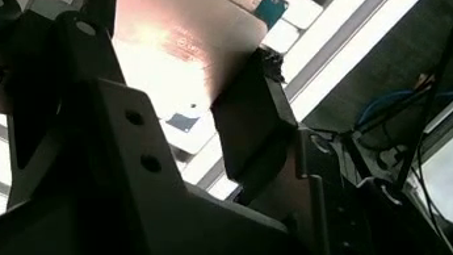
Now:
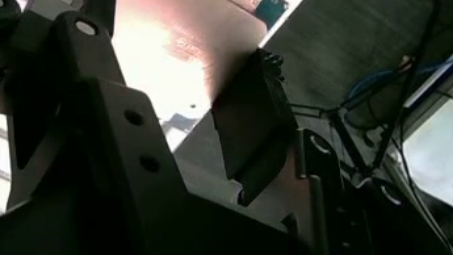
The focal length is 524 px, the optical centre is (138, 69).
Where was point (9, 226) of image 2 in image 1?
on the gripper
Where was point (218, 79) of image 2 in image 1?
moved
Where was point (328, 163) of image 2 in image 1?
on the gripper
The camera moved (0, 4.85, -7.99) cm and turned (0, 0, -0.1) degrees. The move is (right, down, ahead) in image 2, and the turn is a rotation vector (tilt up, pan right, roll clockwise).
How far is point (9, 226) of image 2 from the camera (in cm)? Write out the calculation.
Match in image 1: it moves with the camera, so can't triangulate
Depth by eye ≈ 6.8 cm
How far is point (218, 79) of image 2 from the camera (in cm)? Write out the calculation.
Match in image 1: it moved, so can't triangulate
Depth by eye ≈ 15.1 cm
